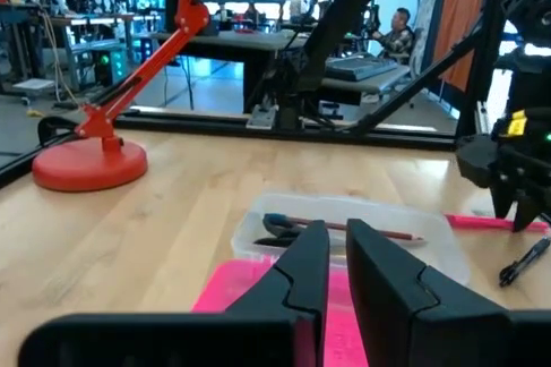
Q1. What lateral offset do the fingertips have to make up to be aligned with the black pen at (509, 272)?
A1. Probably 211 mm right.

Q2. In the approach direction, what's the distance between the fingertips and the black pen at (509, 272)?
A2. Roughly 228 mm.

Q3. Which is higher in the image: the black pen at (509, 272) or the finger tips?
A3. The finger tips are higher in the image.

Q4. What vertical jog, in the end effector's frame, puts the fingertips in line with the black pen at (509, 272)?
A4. It's 181 mm down in the gripper's frame.

